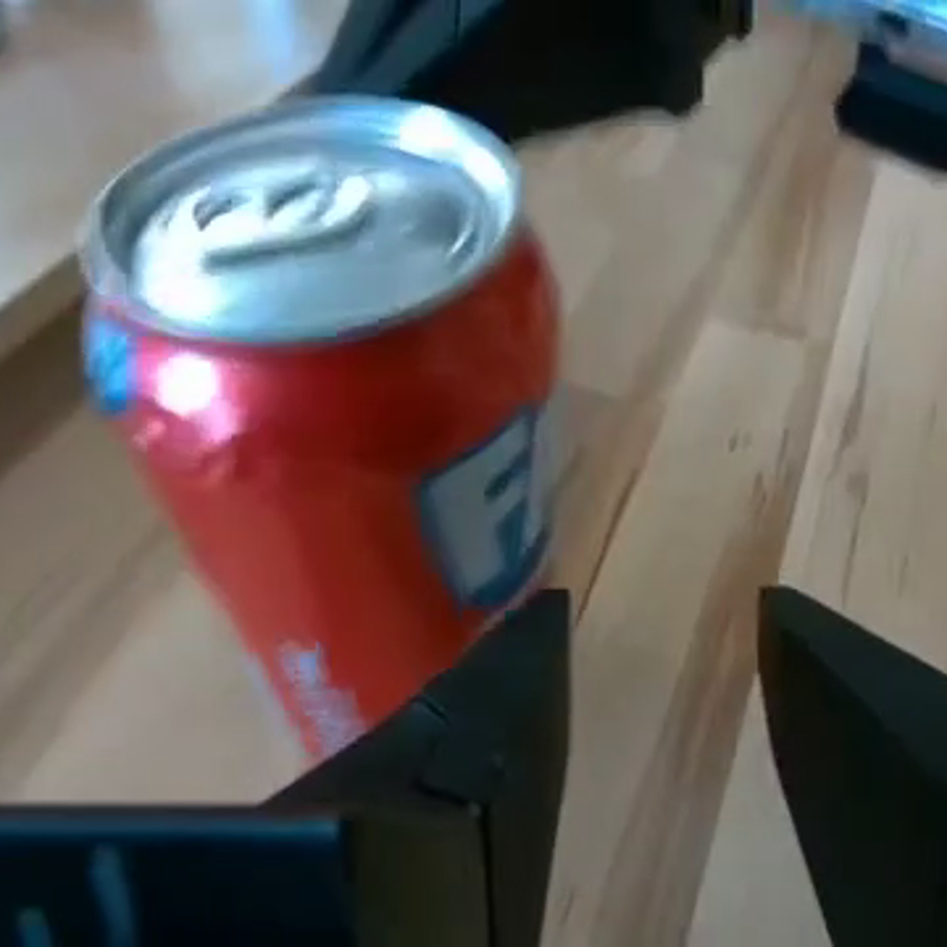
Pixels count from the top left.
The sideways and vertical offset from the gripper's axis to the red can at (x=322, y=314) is 39 millimeters left and 41 millimeters up.
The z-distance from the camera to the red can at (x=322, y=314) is 92 millimeters.
